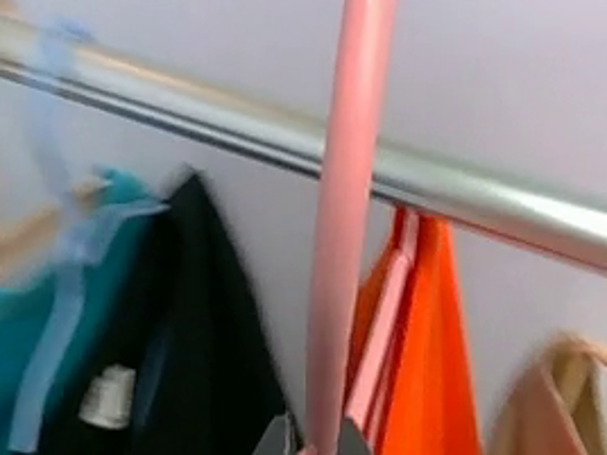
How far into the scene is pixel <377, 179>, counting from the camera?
Around 253 millimeters.
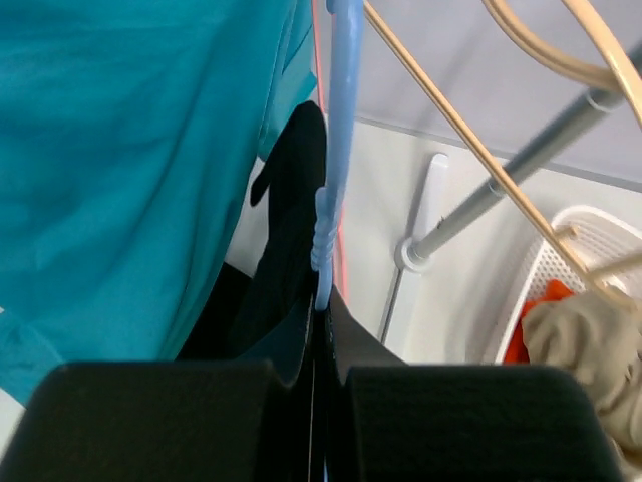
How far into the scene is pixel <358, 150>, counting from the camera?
Around 653 millimeters.
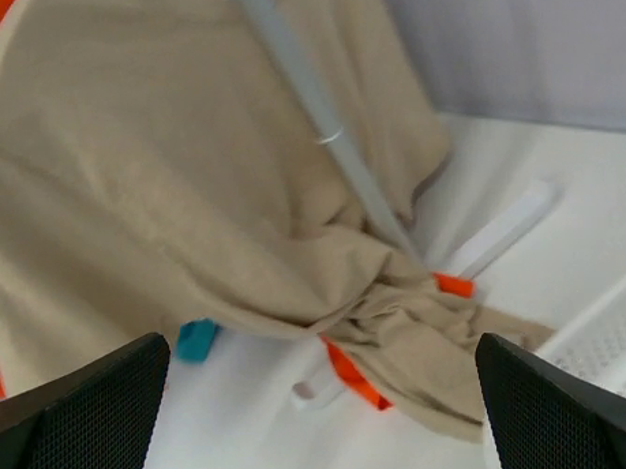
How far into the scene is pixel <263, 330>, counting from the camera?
Around 407 millimeters.
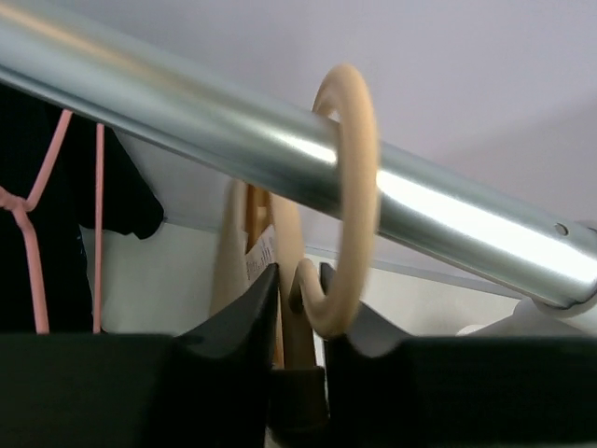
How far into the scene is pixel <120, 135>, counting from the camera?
Around 458 millimeters.
